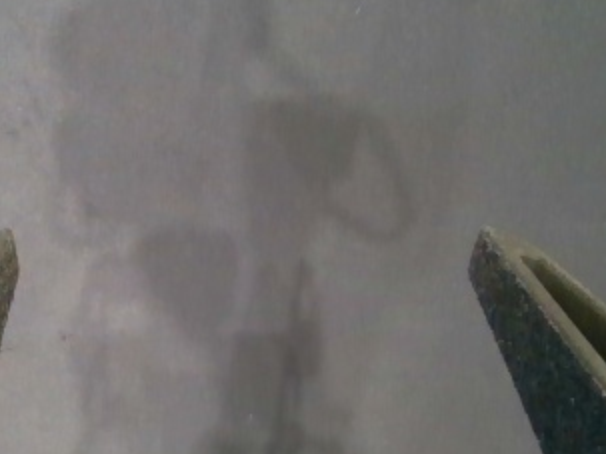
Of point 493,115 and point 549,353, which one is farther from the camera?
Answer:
point 493,115
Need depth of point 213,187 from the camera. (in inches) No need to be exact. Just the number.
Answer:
11
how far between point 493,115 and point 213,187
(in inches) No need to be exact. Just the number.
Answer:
5
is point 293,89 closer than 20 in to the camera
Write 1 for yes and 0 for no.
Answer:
1
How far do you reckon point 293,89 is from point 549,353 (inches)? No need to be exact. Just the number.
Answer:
7
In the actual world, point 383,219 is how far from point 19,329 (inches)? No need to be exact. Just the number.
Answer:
7
